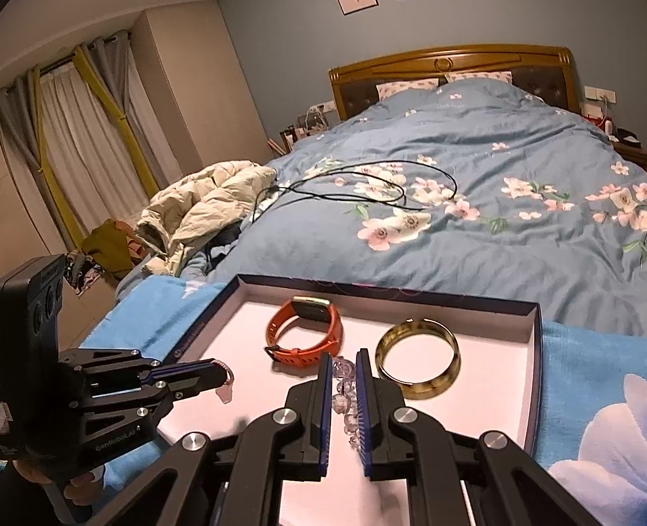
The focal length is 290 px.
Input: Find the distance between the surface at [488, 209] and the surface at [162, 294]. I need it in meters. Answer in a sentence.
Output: In the real scene, the surface at [488, 209] and the surface at [162, 294] are separated by 0.640 m, point to point.
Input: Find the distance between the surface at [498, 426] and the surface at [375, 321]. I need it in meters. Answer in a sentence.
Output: In the real scene, the surface at [498, 426] and the surface at [375, 321] are separated by 0.133 m, point to point.
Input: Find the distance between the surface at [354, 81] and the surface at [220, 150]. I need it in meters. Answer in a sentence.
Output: In the real scene, the surface at [354, 81] and the surface at [220, 150] are separated by 1.302 m, point to point.
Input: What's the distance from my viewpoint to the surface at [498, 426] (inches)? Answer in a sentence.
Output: The camera is separated from the surface at [498, 426] by 5.3 in.
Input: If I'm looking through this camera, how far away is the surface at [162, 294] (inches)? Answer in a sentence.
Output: The camera is separated from the surface at [162, 294] by 16.8 in.
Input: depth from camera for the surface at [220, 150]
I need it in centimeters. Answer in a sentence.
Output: Seen from the camera, the surface at [220, 150] lies at a depth of 240.5 cm.
